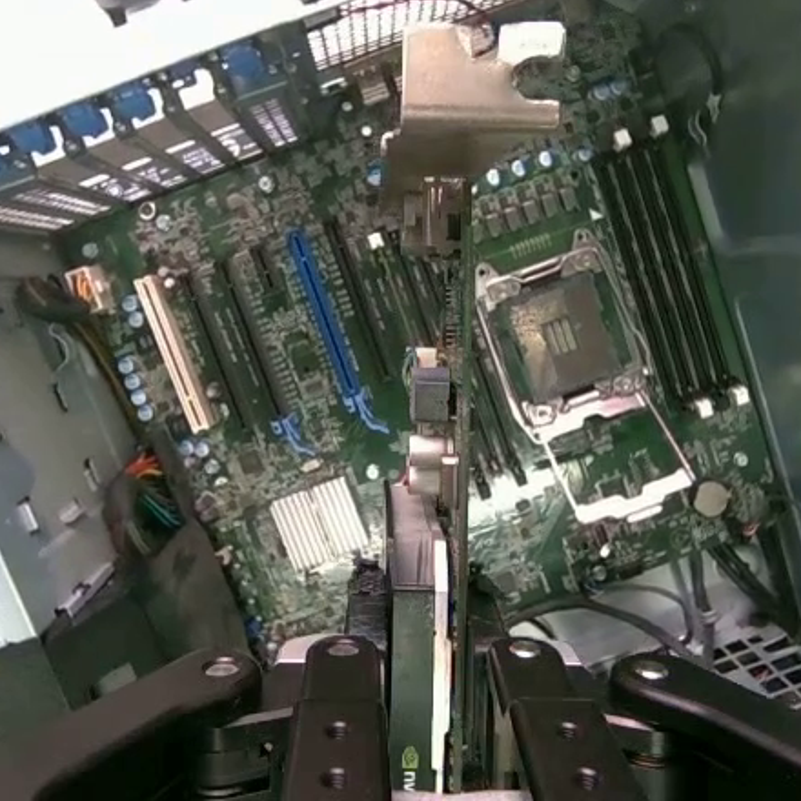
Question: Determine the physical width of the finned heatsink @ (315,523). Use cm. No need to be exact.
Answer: 4 centimeters

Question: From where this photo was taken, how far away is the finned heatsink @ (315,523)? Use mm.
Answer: 392 millimeters

